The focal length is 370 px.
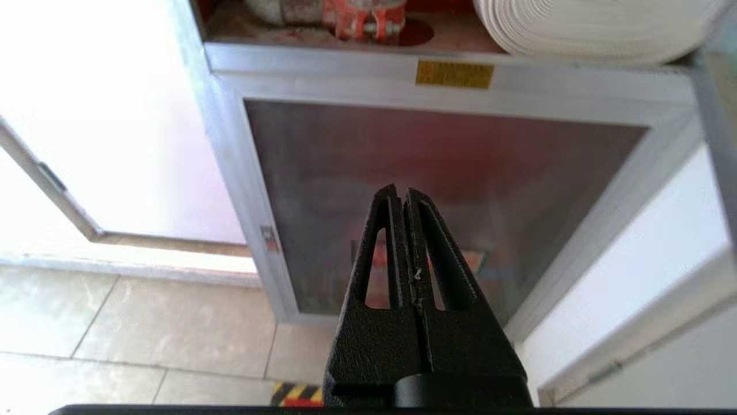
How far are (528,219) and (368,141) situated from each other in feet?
1.05

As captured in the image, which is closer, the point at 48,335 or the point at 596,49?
the point at 596,49

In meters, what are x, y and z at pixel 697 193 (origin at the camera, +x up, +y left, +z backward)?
(0.024, -0.447, -0.511)

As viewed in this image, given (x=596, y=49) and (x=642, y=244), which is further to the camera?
(x=642, y=244)

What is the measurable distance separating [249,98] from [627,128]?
0.51 m

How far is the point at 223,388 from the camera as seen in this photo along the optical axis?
109.6cm

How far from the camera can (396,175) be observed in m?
0.60

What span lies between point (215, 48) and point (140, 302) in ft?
3.61

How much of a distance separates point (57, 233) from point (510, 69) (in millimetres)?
1375

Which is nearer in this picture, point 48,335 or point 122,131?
point 122,131

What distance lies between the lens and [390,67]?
460mm

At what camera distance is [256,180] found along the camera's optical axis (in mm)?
637

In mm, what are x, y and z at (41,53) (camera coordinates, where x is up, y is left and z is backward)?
(309, 648, -730)

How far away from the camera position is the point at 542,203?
2.048ft

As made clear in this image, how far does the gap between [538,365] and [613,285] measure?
1.260 ft

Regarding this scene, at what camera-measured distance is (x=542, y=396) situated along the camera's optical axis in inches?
36.92

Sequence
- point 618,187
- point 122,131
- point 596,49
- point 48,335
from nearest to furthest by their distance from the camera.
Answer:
1. point 596,49
2. point 618,187
3. point 122,131
4. point 48,335

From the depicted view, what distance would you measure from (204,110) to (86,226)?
35.70 inches

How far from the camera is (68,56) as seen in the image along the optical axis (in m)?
0.73

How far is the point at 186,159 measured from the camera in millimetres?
910

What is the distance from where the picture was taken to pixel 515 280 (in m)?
0.81

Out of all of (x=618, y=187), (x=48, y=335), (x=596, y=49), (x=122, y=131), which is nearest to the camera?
(x=596, y=49)

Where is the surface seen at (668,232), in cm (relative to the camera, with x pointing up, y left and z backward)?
(-3.2, -44.5, -56.0)
